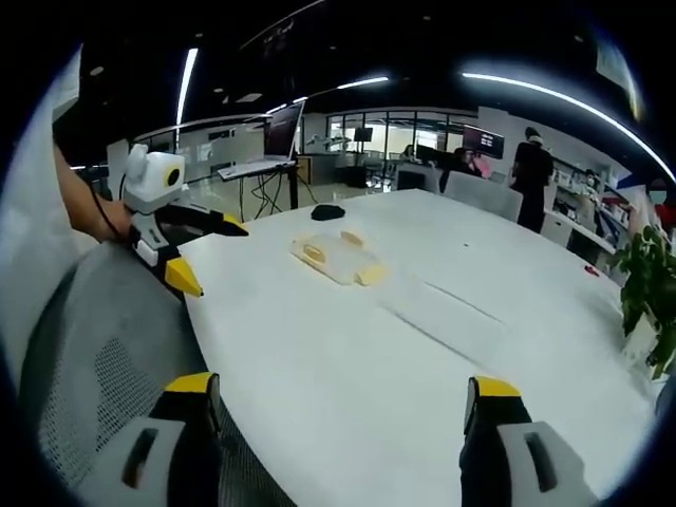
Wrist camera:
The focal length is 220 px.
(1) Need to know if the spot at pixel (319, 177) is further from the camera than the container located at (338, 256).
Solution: yep
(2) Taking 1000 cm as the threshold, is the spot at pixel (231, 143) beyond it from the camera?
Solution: nope
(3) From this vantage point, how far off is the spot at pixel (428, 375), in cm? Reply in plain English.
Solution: The z-distance from the camera to the spot at pixel (428, 375) is 21.3 cm.
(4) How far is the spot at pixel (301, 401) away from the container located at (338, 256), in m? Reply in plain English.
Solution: Going straight from the spot at pixel (301, 401) to the container located at (338, 256) covers 0.294 m.
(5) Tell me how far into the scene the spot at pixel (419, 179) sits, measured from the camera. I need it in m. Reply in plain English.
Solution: Along the camera's viewing axis, the spot at pixel (419, 179) is 3.498 m out.
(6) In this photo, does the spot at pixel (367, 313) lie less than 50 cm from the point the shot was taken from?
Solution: yep
